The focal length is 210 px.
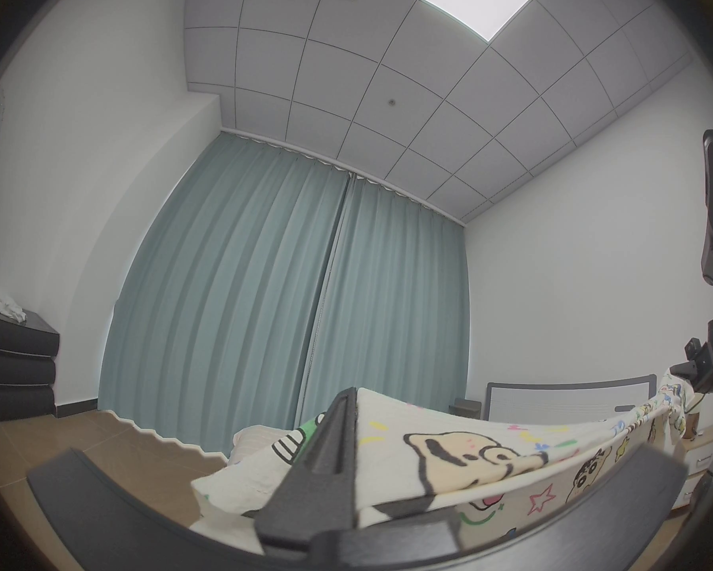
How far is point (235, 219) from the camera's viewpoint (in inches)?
61.80

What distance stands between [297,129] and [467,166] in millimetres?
1814

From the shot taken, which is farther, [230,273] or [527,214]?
[527,214]

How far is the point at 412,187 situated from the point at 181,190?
8.043ft

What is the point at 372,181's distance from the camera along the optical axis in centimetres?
226.0

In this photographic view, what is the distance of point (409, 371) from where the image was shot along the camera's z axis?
1769mm

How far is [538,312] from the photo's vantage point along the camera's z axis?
1.43 m

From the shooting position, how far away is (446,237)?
2.48m

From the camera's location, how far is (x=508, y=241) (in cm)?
191.4

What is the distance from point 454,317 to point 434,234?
1.02 metres

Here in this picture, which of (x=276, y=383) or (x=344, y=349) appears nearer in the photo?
(x=276, y=383)

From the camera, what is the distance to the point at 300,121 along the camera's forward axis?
1.68m

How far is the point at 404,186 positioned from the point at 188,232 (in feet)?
7.56

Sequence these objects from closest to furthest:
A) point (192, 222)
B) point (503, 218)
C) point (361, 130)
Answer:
point (192, 222) < point (361, 130) < point (503, 218)

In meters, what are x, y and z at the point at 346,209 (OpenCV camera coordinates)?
(-0.098, -0.761, 1.995)

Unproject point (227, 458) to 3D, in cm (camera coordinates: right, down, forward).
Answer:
(-93.0, 123.8, 104.4)

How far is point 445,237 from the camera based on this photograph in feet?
8.09

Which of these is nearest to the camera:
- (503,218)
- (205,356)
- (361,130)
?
(205,356)

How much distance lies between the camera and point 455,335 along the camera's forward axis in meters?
2.08

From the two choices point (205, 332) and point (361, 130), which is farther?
point (361, 130)

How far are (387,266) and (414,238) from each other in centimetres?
55.1

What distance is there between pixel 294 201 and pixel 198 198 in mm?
897

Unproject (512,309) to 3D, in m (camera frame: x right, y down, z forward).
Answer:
(1.519, 0.232, 1.707)
